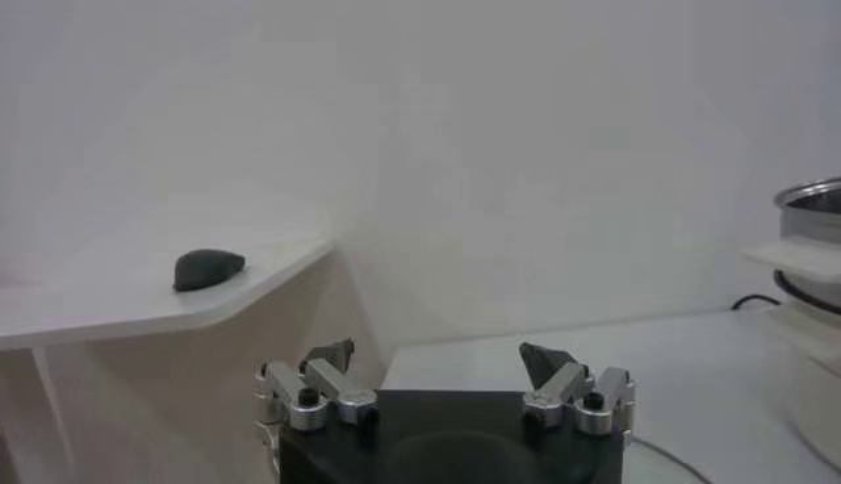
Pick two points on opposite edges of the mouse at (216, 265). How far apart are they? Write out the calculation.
Physical size ~ 8.7 cm
Endpoints: (175, 273), (245, 261)
Size in pixels = sqrt((245 - 175)**2 + (273 - 261)**2) = 71 px
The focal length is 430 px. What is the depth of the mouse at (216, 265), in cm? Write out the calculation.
Depth = focal length * physical size / size in pixels = 430 * 8.7 / 71 = 52.7 cm
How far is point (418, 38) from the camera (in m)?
0.636
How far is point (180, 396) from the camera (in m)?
0.824
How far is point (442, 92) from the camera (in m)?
0.651
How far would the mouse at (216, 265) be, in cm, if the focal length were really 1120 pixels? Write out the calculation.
Depth = focal length * physical size / size in pixels = 1120 * 8.7 / 71 = 137.2 cm
